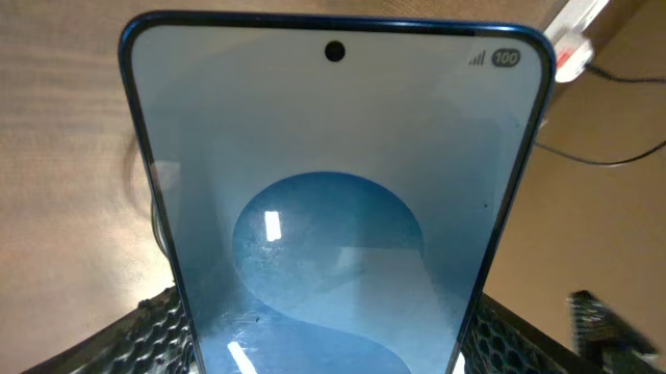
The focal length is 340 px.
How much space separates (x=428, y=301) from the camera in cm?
8.3

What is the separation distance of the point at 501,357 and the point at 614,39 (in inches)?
34.79

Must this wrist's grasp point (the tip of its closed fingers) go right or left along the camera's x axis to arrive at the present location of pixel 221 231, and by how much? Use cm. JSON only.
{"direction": "left", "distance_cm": 2.4}

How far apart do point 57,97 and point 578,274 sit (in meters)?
0.938

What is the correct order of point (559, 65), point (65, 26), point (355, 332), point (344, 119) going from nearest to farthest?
point (344, 119) < point (355, 332) < point (65, 26) < point (559, 65)

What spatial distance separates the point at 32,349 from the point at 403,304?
27.7 cm

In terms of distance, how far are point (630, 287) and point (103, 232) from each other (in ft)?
3.018

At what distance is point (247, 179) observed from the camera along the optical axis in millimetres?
69

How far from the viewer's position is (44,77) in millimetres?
128

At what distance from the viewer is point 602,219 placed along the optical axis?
2.358 feet

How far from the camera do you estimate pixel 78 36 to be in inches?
4.99

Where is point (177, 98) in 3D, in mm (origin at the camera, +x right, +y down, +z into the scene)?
(-29, -16, 62)

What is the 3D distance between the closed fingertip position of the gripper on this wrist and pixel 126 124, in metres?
0.135

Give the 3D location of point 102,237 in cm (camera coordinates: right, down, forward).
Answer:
(-13.8, 3.0, 19.9)

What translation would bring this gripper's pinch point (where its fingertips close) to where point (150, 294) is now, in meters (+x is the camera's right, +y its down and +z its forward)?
(-0.147, 0.053, 0.175)

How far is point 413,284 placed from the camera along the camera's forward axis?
8.0 centimetres

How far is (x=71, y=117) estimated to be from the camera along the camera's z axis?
144 mm

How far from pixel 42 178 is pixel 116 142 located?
0.112 feet

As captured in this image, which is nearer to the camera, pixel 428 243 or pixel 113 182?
pixel 428 243

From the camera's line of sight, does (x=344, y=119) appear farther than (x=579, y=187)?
No

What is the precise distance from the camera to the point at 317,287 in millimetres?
82

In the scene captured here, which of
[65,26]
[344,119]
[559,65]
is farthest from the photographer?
[559,65]

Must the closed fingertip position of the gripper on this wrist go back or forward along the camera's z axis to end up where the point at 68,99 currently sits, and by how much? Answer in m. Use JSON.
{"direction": "forward", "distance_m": 0.043}

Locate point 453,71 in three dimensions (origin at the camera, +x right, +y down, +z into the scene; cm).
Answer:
(2.1, -2.0, 5.9)

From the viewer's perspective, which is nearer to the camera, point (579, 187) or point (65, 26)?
point (65, 26)

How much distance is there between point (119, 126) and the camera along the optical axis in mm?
160

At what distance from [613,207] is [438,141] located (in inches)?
33.76
